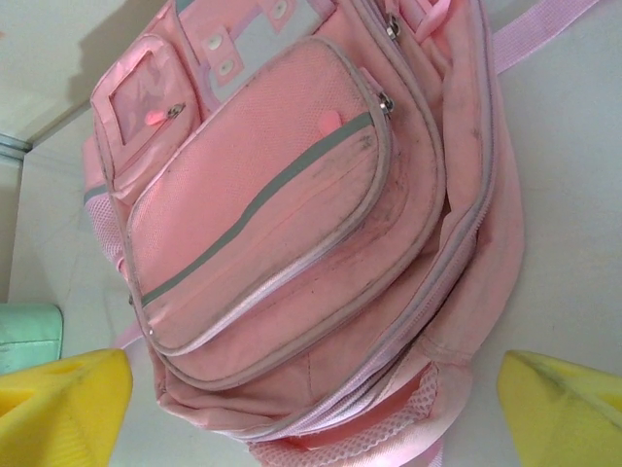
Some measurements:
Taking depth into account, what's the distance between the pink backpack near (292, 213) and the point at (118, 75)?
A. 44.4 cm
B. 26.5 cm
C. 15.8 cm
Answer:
B
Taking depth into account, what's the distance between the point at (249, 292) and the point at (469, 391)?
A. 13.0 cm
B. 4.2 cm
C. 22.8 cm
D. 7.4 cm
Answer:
A
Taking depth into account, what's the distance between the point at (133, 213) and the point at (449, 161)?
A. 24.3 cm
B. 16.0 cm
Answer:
A
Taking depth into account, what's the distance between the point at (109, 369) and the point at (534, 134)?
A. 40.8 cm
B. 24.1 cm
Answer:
B
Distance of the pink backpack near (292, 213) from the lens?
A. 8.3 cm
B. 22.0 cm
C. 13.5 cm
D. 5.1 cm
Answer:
B
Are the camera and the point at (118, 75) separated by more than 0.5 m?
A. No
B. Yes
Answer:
A
